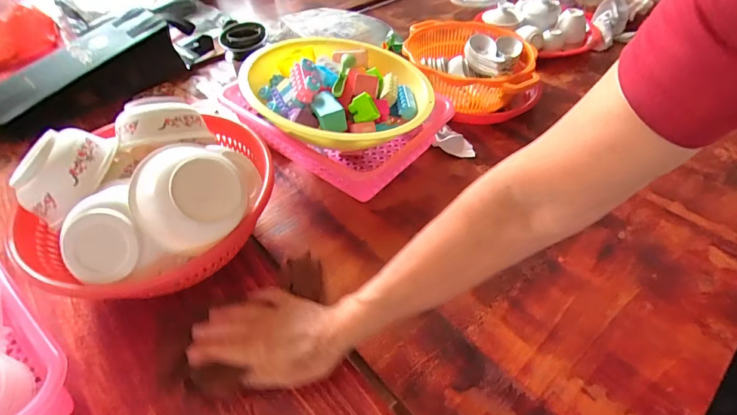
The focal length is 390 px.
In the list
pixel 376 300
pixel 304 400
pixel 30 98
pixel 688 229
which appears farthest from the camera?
pixel 30 98

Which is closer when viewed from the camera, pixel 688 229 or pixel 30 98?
pixel 688 229

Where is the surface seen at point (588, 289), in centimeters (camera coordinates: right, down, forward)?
(24.9, 9.3, 44.1)

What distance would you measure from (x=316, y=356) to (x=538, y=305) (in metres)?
0.25

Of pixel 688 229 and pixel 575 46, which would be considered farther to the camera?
pixel 575 46

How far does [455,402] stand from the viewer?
0.36m

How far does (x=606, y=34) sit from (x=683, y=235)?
21.71 inches

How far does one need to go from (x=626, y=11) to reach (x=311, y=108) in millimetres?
796

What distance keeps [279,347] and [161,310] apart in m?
0.15

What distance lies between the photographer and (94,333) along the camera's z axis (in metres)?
0.41

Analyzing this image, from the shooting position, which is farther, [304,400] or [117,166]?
[117,166]

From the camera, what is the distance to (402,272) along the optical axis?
32.4 cm

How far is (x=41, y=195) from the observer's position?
0.37 metres

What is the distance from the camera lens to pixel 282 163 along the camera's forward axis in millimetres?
585

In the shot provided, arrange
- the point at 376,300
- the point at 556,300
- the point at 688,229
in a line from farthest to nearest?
the point at 688,229
the point at 556,300
the point at 376,300

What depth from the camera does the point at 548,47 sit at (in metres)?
0.79

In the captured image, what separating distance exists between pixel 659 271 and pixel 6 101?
0.96 m

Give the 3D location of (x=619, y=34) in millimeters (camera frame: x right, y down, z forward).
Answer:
(543, -375, 843)

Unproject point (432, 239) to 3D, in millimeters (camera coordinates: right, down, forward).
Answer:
(51, 26, 316)

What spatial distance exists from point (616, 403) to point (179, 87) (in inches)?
31.29

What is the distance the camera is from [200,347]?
0.38 m

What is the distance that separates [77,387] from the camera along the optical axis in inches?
14.77

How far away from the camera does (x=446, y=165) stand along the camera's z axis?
1.909 feet
